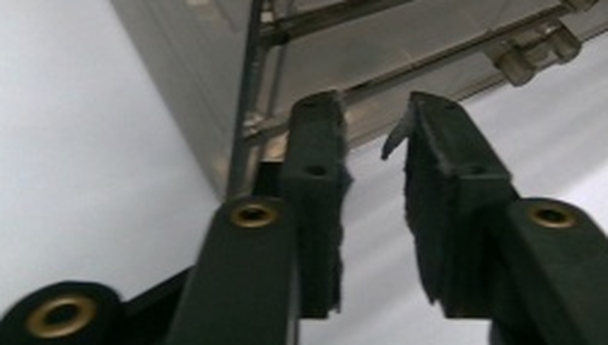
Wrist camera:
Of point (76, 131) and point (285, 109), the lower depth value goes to point (285, 109).
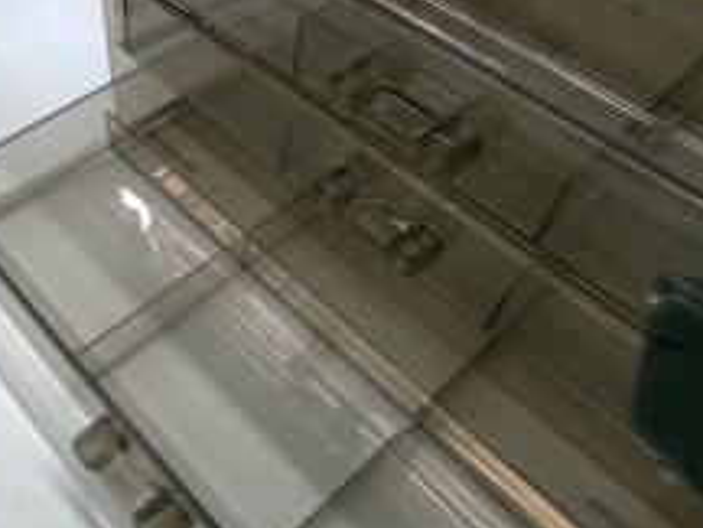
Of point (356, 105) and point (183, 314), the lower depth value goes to point (356, 105).
